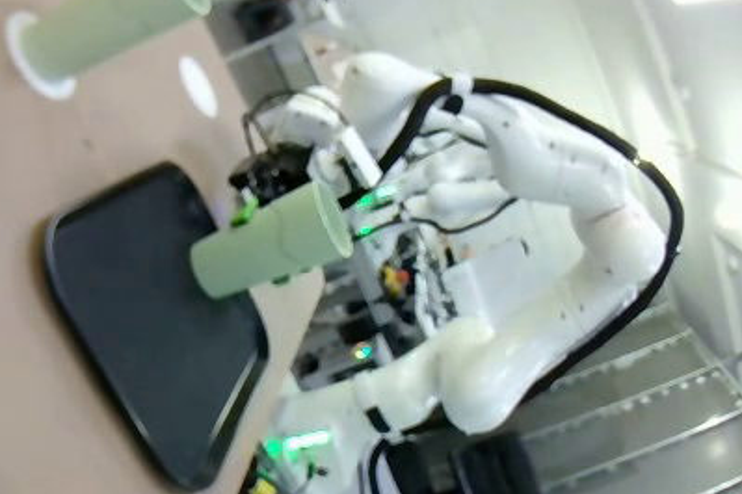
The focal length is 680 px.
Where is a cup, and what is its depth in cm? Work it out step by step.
Pixel: (300, 233)
Endpoints: (257, 209), (280, 276)
Apparent size = √((280 - 257)² + (276 - 209)²) = 71 px
Physical size ≈ 7.5 cm
Depth = focal length × physical size / apparent size = 680 × 7.5 / 71 = 71.8 cm
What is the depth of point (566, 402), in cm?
411.3
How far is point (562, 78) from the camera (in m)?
4.471
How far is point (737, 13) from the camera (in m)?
2.212
